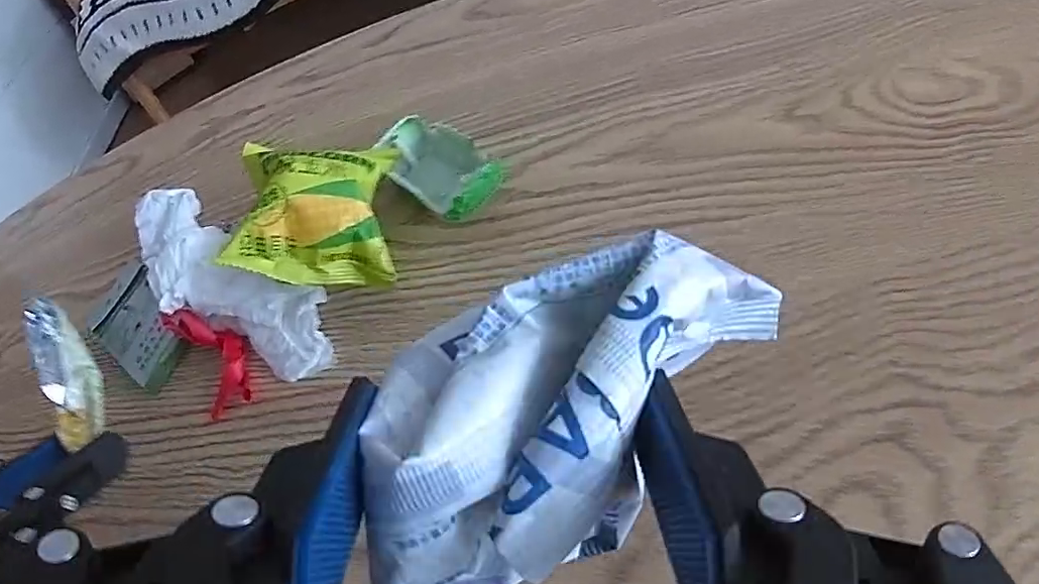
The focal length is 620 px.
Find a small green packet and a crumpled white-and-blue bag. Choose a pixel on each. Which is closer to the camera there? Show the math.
Small green packet: pixel (446, 169), depth ≈ 27.8 cm
Crumpled white-and-blue bag: pixel (557, 437), depth ≈ 9.9 cm
Comparison: 9.9 < 27.8
Closer to the camera: crumpled white-and-blue bag
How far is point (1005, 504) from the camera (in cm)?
13.6
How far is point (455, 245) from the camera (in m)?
0.28
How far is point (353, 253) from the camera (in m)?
0.26
